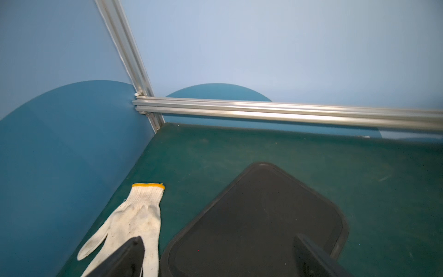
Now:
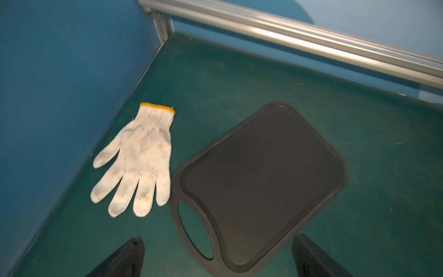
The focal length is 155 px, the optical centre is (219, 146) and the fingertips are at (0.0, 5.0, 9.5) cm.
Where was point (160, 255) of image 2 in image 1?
out of view
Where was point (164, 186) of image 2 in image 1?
[152, 270]
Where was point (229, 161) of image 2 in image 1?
[221, 228]
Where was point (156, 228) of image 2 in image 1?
out of view
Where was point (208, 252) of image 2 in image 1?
out of view
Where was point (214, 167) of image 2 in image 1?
[206, 237]
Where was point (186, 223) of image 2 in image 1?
out of view
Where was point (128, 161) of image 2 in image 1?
[115, 246]
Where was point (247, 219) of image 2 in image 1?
out of view
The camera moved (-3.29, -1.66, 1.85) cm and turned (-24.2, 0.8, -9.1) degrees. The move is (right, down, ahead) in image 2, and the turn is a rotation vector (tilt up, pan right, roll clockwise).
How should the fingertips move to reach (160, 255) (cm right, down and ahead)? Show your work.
Match in image 1: out of view, so can't triangulate
Estimated depth ≈ 24.0 cm
Right of the camera ≈ -9.0 cm
Down from the camera ≈ 15.8 cm
From the fingertips = (right, down, depth) − fingertips = (-9.0, 15.8, 24.0) − (0.0, 5.0, 9.5) = (-9.0, 10.8, 14.5) cm
Between the fingers? no
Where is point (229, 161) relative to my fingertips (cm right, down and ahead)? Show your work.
Match in image 1: (221, 228)
Lens distortion: small
Corrected for the turn = (221, 228) rotated by (24.2, -0.8, 9.1) degrees = (212, 155)
Disparity in x = 212 − 229 = -17 px
Pixels from centre = 212 − 219 = -7 px
Depth = (focal length × move right − pixels from centre × move ahead) / disparity = (155 × (-3.29) − (-7) × 1.85) / (-17) = (-509.95 − (-12.95)) / (-17) = -497 / (-17) = 29.2 cm
Right of the camera = (x − centre x) × depth / focal length = (229 − 219) × 29.2 / 155 = 1.9 cm
Down from the camera = (y − centre y) × depth / focal length = (161 − 146) × 29.2 / 155 = 2.8 cm
From the fingertips = (right, down, depth) − fingertips = (1.9, 2.8, 29.2) − (0.0, 5.0, 9.5) = (1.9, -2.2, 19.7) cm
Between the fingers? no
